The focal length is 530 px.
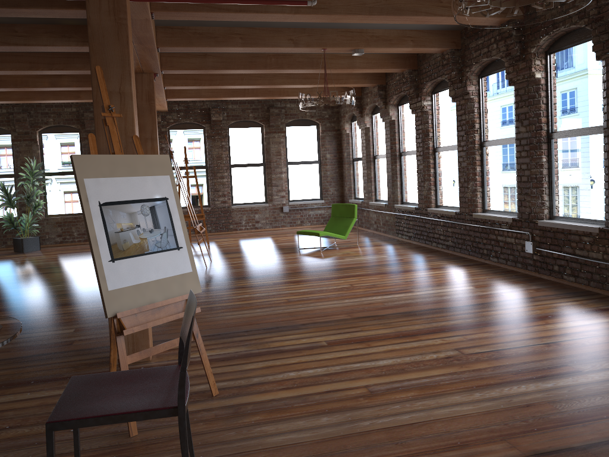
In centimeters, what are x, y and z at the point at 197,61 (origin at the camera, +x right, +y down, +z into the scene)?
(-170, -226, 834)

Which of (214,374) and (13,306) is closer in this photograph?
(214,374)

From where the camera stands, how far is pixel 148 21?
18.2ft

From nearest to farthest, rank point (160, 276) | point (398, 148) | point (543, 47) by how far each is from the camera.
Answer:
point (160, 276)
point (543, 47)
point (398, 148)

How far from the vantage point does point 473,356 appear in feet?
12.6

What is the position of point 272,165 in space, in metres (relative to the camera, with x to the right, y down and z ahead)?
(-0.84, -0.99, 13.58)

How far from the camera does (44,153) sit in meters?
12.5

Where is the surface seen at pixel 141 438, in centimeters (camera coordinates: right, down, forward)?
(-88, 127, 285)

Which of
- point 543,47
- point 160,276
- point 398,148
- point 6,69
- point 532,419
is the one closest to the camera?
point 532,419

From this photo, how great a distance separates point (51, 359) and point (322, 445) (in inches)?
104

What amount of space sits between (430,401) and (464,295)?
8.98 ft

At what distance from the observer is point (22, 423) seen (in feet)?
10.2

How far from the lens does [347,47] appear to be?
7.38 m

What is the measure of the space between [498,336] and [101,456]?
10.0 ft

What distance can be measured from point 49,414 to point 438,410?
2.34m

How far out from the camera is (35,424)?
122 inches

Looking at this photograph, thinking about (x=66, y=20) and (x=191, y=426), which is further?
(x=66, y=20)

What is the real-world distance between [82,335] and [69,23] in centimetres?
389

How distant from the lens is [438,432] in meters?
2.76

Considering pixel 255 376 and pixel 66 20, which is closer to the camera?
pixel 255 376

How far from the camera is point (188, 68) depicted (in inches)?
328

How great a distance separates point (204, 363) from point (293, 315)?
1.92m

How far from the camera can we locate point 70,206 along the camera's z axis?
41.5ft
